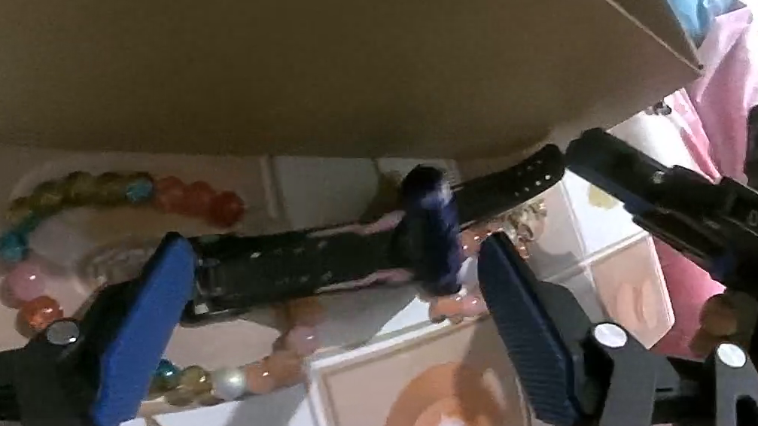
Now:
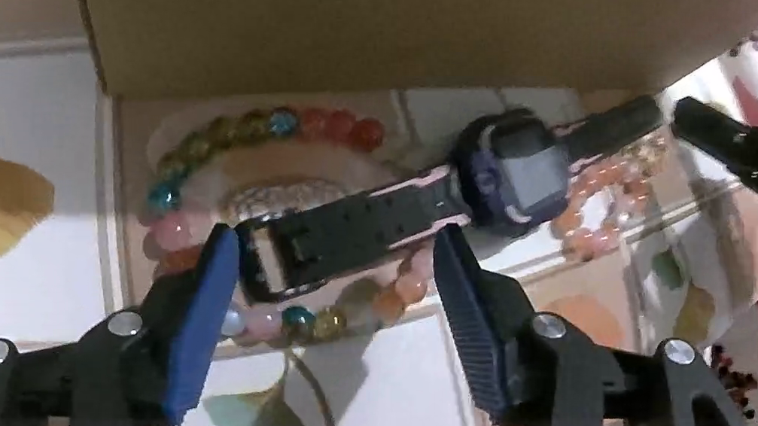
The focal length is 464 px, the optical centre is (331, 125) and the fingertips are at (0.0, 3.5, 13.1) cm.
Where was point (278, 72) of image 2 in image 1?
[141, 129]
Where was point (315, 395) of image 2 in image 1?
out of view
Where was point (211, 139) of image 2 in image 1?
[69, 196]
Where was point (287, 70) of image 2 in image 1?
[151, 128]
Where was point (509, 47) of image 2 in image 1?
[394, 116]
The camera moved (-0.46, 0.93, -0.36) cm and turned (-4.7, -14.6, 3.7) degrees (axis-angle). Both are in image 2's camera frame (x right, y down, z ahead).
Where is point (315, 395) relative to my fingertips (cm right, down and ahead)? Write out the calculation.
In image 1: out of view, so can't triangulate
Depth ~ 11.5 cm
Right of the camera ~ -0.5 cm
Down from the camera ~ 7.6 cm
Offset = (right, down, depth) - fingertips = (-0.5, 7.6, 11.5) - (0.0, 3.5, 13.1) = (-0.5, 4.1, -1.6) cm
Between the fingers? no
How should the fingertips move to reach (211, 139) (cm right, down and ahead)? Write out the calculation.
In image 1: (69, 196)
Lens distortion: too large to triangulate
Depth ~ 13.5 cm
Right of the camera = (x - centre x) * depth / focal length = (211 - 331) * 13.5 / 464 = -3.5 cm
Down from the camera = (y - centre y) * depth / focal length = (139 - 125) * 13.5 / 464 = 0.4 cm
Offset = (right, down, depth) - fingertips = (-3.5, 0.4, 13.5) - (0.0, 3.5, 13.1) = (-3.5, -3.1, 0.4) cm
Between the fingers? no
